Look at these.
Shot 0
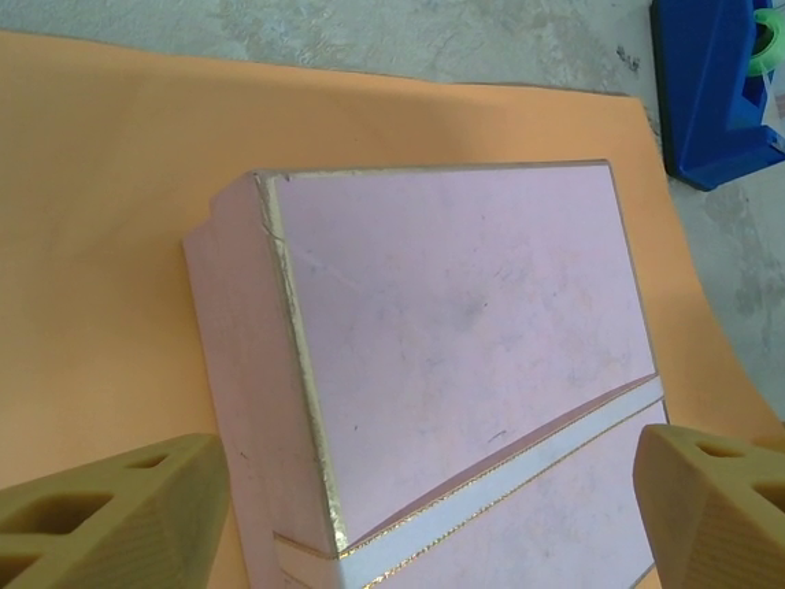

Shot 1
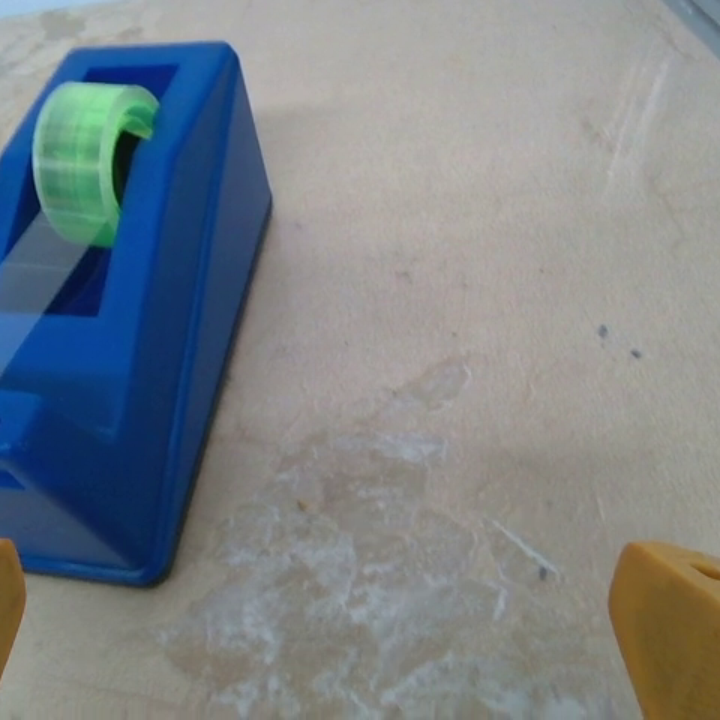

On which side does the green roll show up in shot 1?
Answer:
left
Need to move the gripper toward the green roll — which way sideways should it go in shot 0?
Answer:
right
